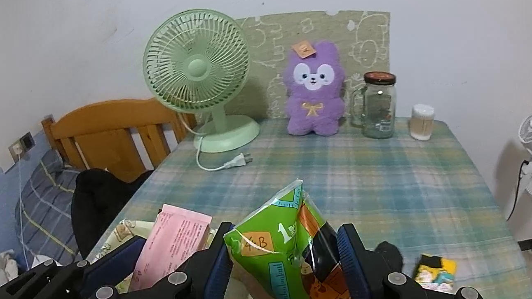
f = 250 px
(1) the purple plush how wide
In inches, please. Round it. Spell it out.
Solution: Five inches.
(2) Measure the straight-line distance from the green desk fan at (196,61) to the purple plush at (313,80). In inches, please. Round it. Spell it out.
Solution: Ten inches.
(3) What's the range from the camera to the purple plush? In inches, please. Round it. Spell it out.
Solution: Twenty-one inches.
